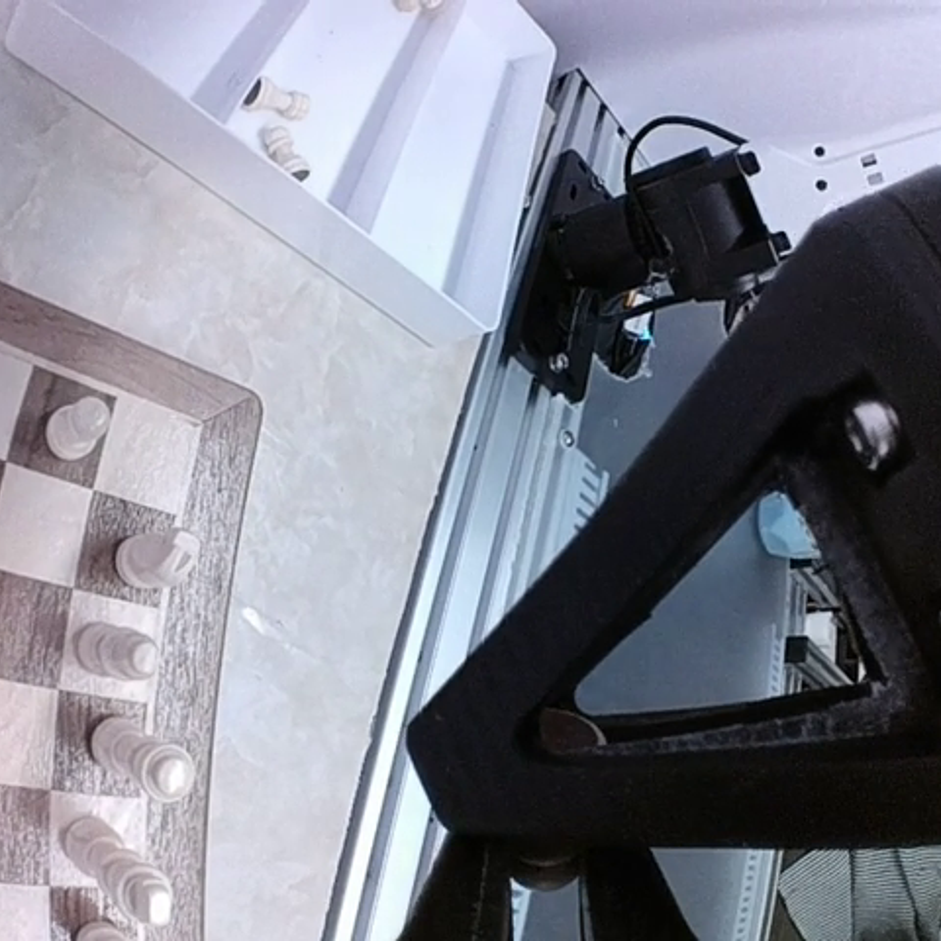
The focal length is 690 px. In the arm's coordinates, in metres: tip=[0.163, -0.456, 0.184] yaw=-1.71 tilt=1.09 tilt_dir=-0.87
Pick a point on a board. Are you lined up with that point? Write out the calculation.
Board: at (12, 530)
Going straight down, the gripper lands at: (156, 721)
Error right in the picture ≈ -0.051 m
Error up in the picture ≈ 0.053 m
Picture right, in the arm's axes = (cos(yaw), sin(yaw)) = (cos(-1.71), sin(-1.71)) = (-0.139, -0.990)
Picture up, in the arm's axes = (-sin(yaw), cos(yaw)) = (0.990, -0.139)
Move = error right · picture right + error up · picture up = -0.051 · (-0.139, -0.990) + 0.053 · (0.990, -0.139) = (0.060, 0.043) m
New position = tip + move = (0.163, -0.456) + (0.060, 0.043) = (0.223, -0.413) m
Distance to move = √(0.060² + 0.043²) = 0.074 m
Lined up (within 0.02 m)? 0.074 ≥ 0.02, so no
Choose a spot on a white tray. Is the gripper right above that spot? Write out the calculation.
White tray: at (418, 102)
Going straight down, the gripper lands at: (156, 721)
Error right in the picture ≈ 0.100 m
Error up in the picture ≈ 0.310 m
Picture right, in the arm's axes = (cos(yaw), sin(yaw)) = (cos(-1.71), sin(-1.71)) = (-0.139, -0.990)
Picture up, in the arm's axes = (-sin(yaw), cos(yaw)) = (0.990, -0.139)
Move = error right · picture right + error up · picture up = 0.100 · (-0.139, -0.990) + 0.310 · (0.990, -0.139) = (0.293, -0.142) m
New position = tip + move = (0.163, -0.456) + (0.293, -0.142) = (0.456, -0.598) m
Distance to move = √(0.293² + (-0.142)²) = 0.326 m
Lined up (within 0.02 m)? 0.326 ≥ 0.02, so no
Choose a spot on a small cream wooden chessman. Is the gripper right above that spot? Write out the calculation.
Small cream wooden chessman: at (265, 97)
Going straight down, the gripper lands at: (156, 721)
Error right in the picture ≈ 0.015 m
Error up in the picture ≈ 0.266 m
Picture right, in the arm's axes = (cos(yaw), sin(yaw)) = (cos(-1.71), sin(-1.71)) = (-0.139, -0.990)
Picture up, in the arm's axes = (-sin(yaw), cos(yaw)) = (0.990, -0.139)
Move = error right · picture right + error up · picture up = 0.015 · (-0.139, -0.990) + 0.266 · (0.990, -0.139) = (0.261, -0.052) m
New position = tip + move = (0.163, -0.456) + (0.261, -0.052) = (0.424, -0.508) m
Distance to move = √(0.261² + (-0.052)²) = 0.266 m
Lined up (within 0.02 m)? 0.266 ≥ 0.02, so no
